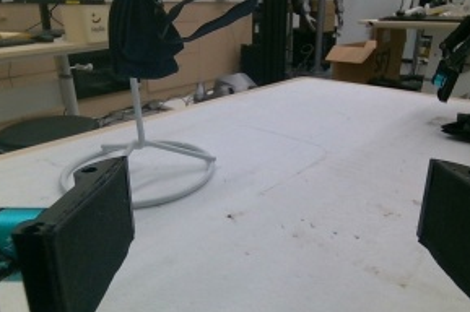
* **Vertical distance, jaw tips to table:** 9.2 cm.
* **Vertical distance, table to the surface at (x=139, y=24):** 13.5 cm.
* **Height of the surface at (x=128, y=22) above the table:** 13.6 cm.
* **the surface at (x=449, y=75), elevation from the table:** 6.2 cm.
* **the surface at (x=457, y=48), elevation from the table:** 9.2 cm.
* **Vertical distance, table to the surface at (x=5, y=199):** 0.0 cm.
